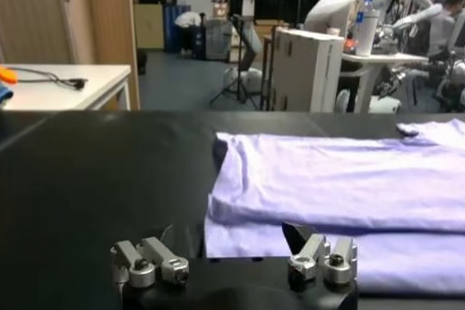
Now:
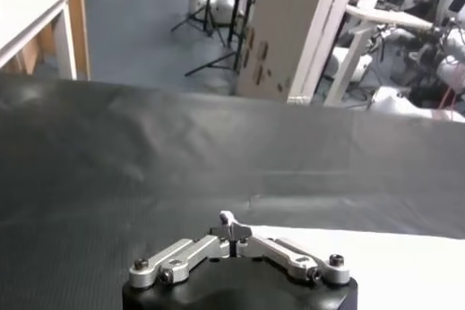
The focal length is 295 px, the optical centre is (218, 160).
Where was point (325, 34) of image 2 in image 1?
[329, 79]
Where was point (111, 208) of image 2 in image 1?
[154, 155]
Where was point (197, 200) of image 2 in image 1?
[202, 152]
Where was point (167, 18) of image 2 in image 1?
[206, 93]
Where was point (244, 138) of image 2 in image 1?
[236, 128]
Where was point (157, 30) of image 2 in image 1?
[197, 103]
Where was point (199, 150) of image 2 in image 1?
[206, 134]
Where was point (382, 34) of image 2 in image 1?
[397, 76]
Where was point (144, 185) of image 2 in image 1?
[172, 148]
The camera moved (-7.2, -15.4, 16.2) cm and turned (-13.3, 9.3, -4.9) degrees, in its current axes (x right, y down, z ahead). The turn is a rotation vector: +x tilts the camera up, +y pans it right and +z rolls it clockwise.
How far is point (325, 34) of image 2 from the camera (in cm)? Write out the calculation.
In image 1: (329, 79)
Lens distortion: small
Without the rotation = (329, 79) rotated by (13.3, -9.3, 4.9) degrees = (294, 14)
Disparity in x = 294 - 325 = -31 px
Pixels from centre = 294 - 218 = 76 px
Depth = (focal length · move right - pixels from centre · move ahead) / disparity = (295 · (-7.2) - 76 · 16.2) / (-31) = (-2124 - 1231.2) / (-31) = -3355.2 / (-31) = 108.2 cm
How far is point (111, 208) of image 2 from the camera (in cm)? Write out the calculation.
In image 1: (154, 155)
Lens distortion: small
Without the rotation = (154, 155) rotated by (13.3, -9.3, 4.9) degrees = (102, 75)
Disparity in y = 75 - 208 = -133 px
Pixels from centre = 75 - 160 = -85 px
Depth = (focal length · move down - pixels from centre · move ahead) / disparity = (295 · (-15.4) - (-85) · 16.2) / (-133) = (-4543 - (-1377)) / (-133) = -3166 / (-133) = 23.8 cm
